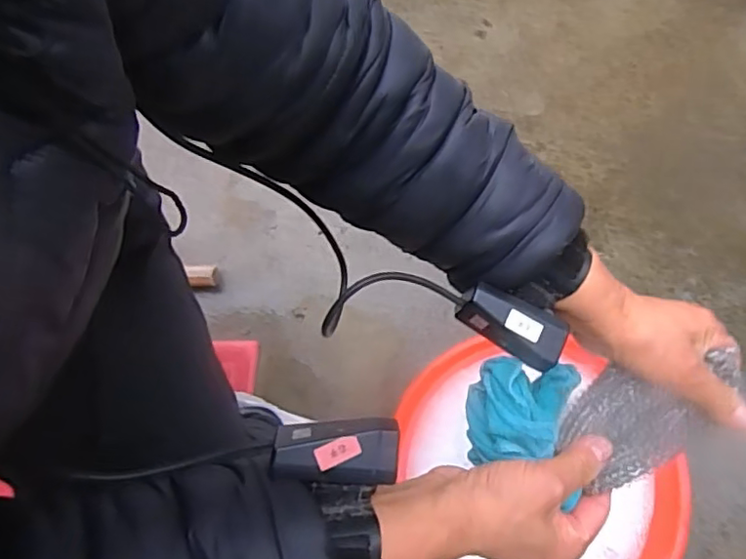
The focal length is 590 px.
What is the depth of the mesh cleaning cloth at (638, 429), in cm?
38.9
